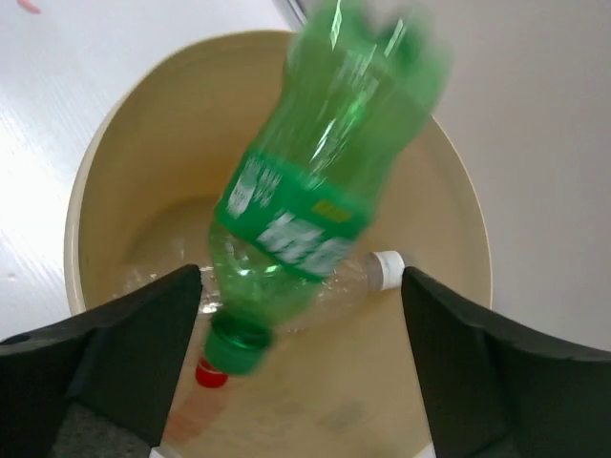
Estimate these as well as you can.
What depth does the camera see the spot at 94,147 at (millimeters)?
149mm.
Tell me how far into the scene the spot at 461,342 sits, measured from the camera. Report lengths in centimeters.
9cm.
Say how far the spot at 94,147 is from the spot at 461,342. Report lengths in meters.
0.15m.
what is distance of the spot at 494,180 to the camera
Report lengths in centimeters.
46cm.
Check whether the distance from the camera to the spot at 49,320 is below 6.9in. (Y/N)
N.
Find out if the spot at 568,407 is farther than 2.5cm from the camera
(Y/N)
Y.
